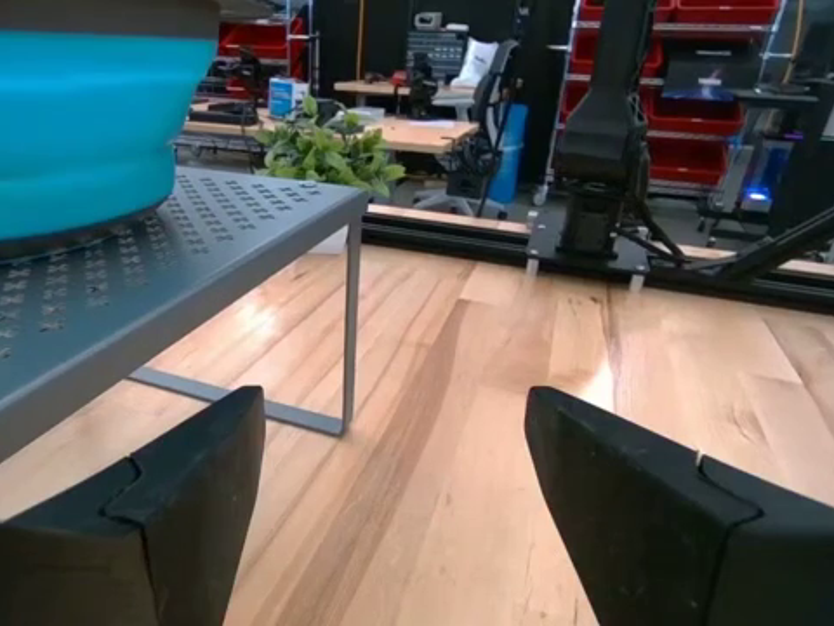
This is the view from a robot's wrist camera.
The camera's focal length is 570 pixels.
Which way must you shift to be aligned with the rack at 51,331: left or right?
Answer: left
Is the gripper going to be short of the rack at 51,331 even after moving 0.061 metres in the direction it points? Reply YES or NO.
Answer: NO.
